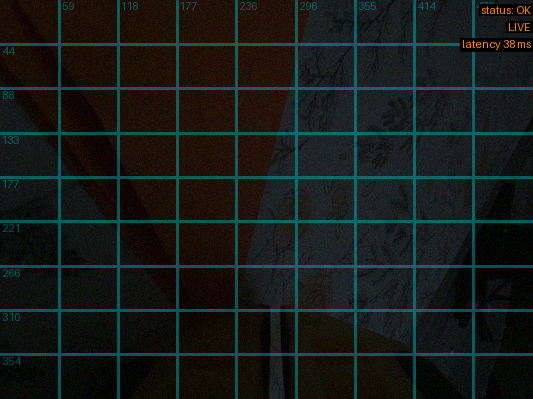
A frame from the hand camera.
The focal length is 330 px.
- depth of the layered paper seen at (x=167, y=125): 65 mm
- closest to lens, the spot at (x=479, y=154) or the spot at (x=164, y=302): the spot at (x=164, y=302)
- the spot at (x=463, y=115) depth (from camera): 216 mm
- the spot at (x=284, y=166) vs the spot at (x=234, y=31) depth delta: 22 mm
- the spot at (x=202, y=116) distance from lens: 70 mm
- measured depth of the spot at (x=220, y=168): 76 mm
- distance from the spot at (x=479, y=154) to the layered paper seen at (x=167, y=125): 288 mm
